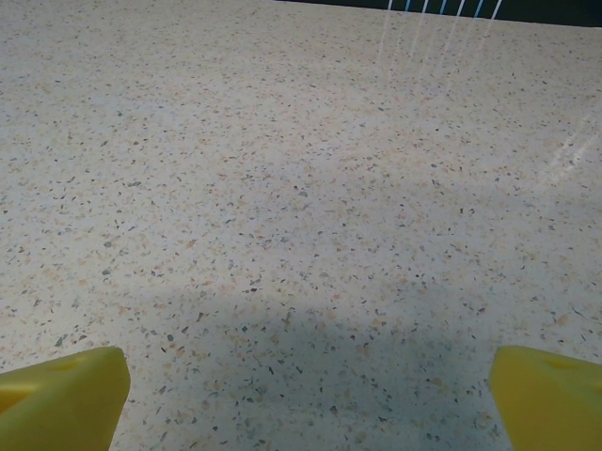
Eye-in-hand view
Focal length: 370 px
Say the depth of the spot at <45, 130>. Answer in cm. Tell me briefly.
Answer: About 24.7 cm from the camera.
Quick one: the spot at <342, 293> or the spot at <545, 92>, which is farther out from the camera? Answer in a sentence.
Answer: The spot at <545, 92>, it's more distant.
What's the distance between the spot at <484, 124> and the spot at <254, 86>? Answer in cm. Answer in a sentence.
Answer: I get 17.8 cm.
